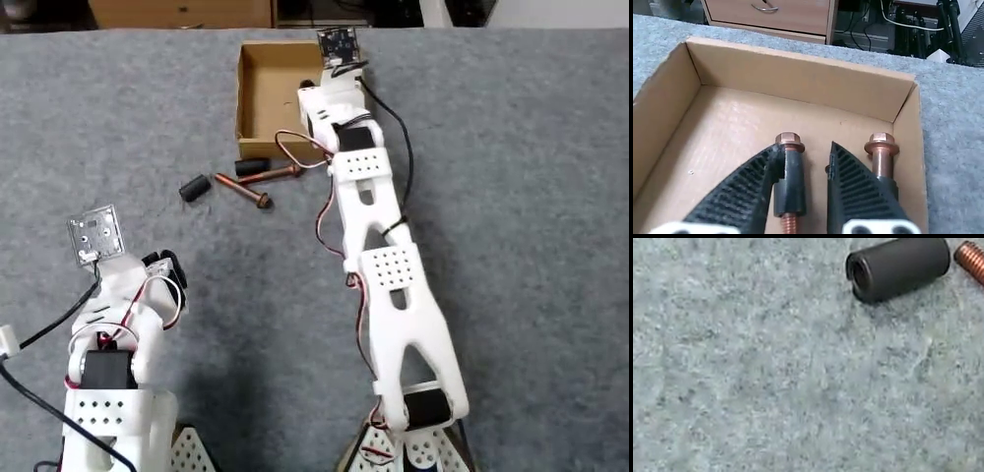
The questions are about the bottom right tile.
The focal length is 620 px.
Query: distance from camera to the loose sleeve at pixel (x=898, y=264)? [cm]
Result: I'd say 22.4 cm.
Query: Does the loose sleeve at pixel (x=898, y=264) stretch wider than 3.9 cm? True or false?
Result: false
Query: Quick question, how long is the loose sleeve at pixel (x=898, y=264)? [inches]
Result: around 1.5 in
